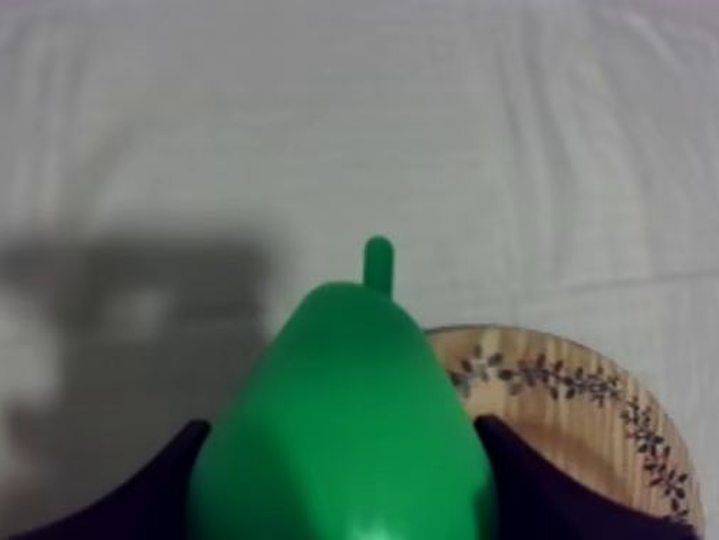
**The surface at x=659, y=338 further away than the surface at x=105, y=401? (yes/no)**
yes

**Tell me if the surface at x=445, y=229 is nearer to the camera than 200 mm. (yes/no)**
no

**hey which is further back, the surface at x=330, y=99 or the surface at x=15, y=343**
the surface at x=330, y=99

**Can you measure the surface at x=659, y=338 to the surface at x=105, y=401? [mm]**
about 341 mm

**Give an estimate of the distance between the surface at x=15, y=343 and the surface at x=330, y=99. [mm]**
about 234 mm

